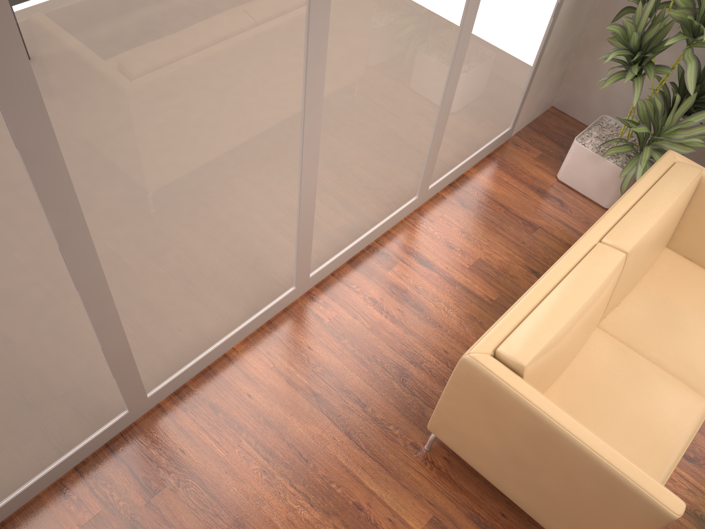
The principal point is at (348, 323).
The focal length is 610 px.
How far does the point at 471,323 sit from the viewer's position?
10.8ft

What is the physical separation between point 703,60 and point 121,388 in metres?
3.80

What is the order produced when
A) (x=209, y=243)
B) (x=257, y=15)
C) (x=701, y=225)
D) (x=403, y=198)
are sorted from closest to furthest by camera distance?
(x=257, y=15) → (x=209, y=243) → (x=701, y=225) → (x=403, y=198)

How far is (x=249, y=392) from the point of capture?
291cm

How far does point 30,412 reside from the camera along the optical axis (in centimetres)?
217

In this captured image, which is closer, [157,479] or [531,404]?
[531,404]

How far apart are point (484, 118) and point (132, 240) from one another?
2460 millimetres

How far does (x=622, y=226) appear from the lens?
2.64m

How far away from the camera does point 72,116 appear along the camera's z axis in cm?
157

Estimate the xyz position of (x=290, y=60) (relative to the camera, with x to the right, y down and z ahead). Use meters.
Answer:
(-0.20, -0.89, 2.06)

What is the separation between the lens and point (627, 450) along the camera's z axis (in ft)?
8.06

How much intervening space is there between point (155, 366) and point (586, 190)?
2922mm

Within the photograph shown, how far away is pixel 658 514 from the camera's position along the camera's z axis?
1.96 metres

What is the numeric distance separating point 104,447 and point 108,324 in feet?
2.52

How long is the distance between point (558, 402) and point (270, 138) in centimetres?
159

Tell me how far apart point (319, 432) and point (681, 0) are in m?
2.65

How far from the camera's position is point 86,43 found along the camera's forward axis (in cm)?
147

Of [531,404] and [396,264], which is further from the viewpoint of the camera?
[396,264]

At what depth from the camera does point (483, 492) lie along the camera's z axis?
8.99 feet

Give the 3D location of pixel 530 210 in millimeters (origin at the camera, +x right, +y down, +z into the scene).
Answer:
(1157, -717, 3853)

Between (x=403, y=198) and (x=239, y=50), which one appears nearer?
(x=239, y=50)

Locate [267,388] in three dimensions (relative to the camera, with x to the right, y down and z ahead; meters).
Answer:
(-0.39, 0.31, 2.93)

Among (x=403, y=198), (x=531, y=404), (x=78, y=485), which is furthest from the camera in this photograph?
(x=403, y=198)
